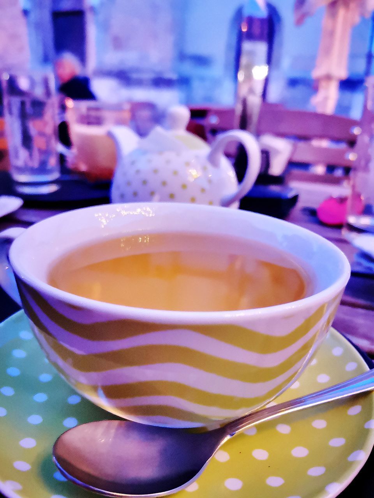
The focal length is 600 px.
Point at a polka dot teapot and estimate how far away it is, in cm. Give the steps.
Position in the image: (179, 165)
Opposite edges: (118, 162), (258, 168)
Span in pixels = sqrt((258 - 118)^2 + (168 - 162)^2) = 140 px
Physical span: about 16.5 cm
Distance from the camera = focal length * physical span / span in pixels = 600 * 16.5 / 140 = 70.7 cm
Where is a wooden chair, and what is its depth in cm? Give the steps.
Position in the image: (294, 127)
Opposite edges: (192, 114), (355, 144)
Span in pixels = sqrt((355 - 192)^2 + (144 - 114)^2) = 166 px
Physical span: about 49.9 cm
Distance from the camera = focal length * physical span / span in pixels = 600 * 49.9 / 166 = 180.4 cm
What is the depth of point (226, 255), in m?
0.563
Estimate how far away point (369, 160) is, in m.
0.778
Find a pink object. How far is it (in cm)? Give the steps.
Position in the image: (337, 210)
Opposite edges: (317, 216), (363, 202)
Span in pixels = sqrt((363 - 317)^2 + (216 - 202)^2) = 48 px
Physical span: about 6.2 cm
Distance from the camera = focal length * physical span / span in pixels = 600 * 6.2 / 48 = 77.5 cm
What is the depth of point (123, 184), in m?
0.697
